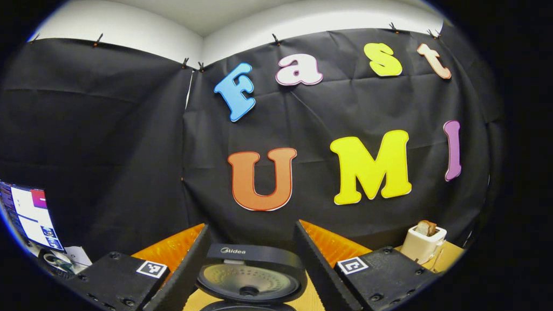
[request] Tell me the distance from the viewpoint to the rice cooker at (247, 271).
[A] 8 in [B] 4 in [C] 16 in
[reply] A
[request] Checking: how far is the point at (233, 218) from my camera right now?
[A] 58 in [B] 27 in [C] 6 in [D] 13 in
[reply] B
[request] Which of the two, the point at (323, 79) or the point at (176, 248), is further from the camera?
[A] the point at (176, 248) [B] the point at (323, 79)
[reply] B
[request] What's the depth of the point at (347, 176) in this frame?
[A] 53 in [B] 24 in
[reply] B
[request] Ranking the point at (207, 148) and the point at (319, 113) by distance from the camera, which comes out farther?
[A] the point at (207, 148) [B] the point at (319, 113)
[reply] A
